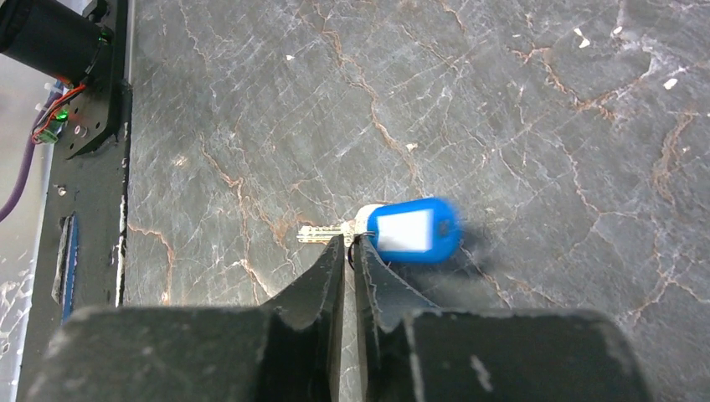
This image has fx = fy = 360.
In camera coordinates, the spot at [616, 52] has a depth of 13 centimetres.
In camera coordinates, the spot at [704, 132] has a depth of 11 centimetres.
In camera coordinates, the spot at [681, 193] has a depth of 11 centimetres.
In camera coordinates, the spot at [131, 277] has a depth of 24 centimetres.
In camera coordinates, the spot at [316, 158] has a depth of 18 centimetres.
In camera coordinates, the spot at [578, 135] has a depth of 13 centimetres.
